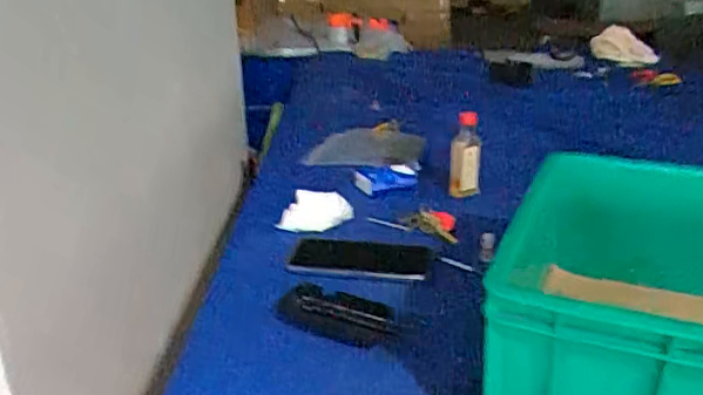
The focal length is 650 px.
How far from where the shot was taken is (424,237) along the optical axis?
2.713 feet

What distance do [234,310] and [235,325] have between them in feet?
0.06

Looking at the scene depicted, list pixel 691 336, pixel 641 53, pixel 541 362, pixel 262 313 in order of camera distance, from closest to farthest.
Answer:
pixel 691 336 < pixel 541 362 < pixel 262 313 < pixel 641 53

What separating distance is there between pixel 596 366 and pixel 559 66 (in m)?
1.21

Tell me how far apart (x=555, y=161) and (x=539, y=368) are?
0.804ft

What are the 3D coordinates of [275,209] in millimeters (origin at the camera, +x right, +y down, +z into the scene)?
(-100, 15, 858)

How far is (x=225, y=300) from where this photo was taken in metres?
0.75

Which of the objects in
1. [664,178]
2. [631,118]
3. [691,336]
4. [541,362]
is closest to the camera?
[691,336]

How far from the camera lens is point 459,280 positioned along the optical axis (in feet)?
2.31

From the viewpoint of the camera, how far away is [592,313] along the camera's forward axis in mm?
417

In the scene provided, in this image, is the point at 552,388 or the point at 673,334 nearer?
the point at 673,334

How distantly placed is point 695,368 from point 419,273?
344mm

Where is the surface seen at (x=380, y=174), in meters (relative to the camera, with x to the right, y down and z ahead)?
(0.041, -0.033, 0.909)

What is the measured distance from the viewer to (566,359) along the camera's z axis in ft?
1.45

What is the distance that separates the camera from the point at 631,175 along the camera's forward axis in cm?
62.1

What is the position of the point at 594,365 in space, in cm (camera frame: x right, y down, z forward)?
(16.1, 11.1, 43.5)

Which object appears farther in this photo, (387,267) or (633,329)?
(387,267)

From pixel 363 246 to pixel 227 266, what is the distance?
0.16 metres

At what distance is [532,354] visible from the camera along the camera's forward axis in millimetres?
449

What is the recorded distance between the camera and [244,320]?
73.4 centimetres

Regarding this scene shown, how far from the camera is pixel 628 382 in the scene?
1.417 ft

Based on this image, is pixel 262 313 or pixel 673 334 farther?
pixel 262 313

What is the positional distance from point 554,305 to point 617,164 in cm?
25.0
